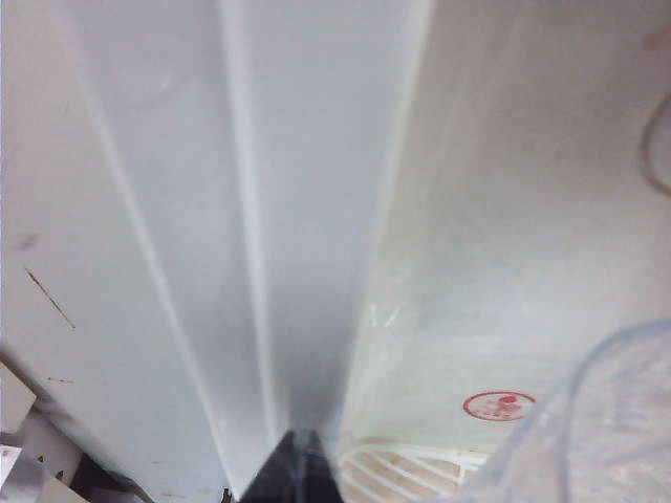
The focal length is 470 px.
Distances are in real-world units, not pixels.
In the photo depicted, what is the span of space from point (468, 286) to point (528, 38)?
0.07 metres

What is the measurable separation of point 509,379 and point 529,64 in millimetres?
112

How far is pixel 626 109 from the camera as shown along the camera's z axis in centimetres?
8.7

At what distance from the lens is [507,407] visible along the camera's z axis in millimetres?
176

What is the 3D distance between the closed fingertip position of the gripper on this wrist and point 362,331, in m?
0.06

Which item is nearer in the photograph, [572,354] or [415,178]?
[415,178]

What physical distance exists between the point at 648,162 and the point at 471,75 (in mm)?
40

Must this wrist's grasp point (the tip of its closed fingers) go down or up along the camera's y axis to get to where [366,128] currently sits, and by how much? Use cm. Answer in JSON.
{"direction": "up", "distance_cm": 6.4}

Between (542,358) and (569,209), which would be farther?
(542,358)

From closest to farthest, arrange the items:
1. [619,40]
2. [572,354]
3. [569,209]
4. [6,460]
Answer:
[619,40], [569,209], [572,354], [6,460]

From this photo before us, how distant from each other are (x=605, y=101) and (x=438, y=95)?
0.03 m

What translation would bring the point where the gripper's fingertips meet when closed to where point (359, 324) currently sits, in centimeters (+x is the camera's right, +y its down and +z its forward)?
(1.4, -1.5, 5.7)

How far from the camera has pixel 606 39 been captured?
3.06 inches

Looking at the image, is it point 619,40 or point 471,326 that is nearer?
point 619,40

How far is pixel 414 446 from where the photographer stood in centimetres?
20.6

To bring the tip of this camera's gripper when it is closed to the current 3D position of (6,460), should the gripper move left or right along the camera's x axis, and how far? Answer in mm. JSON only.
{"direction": "left", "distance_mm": 148}

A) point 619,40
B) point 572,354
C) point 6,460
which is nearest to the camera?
point 619,40

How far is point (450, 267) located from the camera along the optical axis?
12.8 cm

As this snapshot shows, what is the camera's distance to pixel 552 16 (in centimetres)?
7.7

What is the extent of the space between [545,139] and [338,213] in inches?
1.97

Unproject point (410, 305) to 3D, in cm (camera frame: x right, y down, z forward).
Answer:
(2.0, 1.6, 14.1)

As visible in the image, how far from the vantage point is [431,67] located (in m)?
0.09

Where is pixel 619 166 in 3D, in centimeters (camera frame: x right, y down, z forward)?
(5.5, -1.7, 9.6)

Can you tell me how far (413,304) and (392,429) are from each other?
0.08 meters

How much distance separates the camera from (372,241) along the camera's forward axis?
12.5 cm

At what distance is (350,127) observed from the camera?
0.325 feet

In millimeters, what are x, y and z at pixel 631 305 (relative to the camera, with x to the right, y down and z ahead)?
(79, 14, 131)
